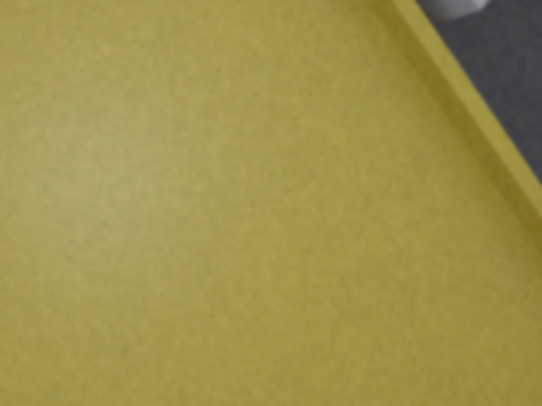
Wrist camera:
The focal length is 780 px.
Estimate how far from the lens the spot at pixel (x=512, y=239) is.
Roughly 20.4 cm.
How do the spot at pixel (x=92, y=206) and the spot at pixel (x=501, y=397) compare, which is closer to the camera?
The spot at pixel (x=92, y=206) is closest.
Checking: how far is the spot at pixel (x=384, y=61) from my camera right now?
19.3 cm or so.
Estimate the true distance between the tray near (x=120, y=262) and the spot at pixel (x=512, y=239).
It's about 10.0 cm.
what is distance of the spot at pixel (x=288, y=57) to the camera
About 18.7 cm from the camera.
